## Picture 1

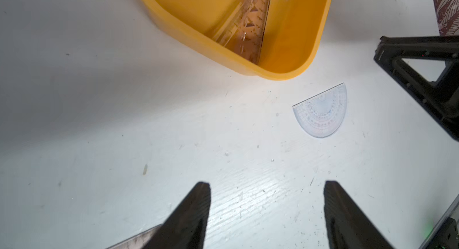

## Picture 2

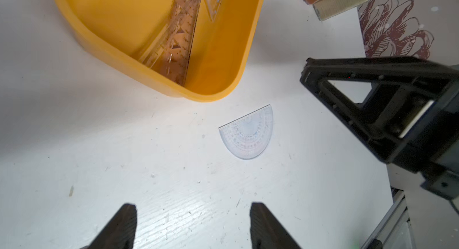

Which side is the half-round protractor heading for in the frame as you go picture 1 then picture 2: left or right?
Left
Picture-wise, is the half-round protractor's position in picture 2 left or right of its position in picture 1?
Left
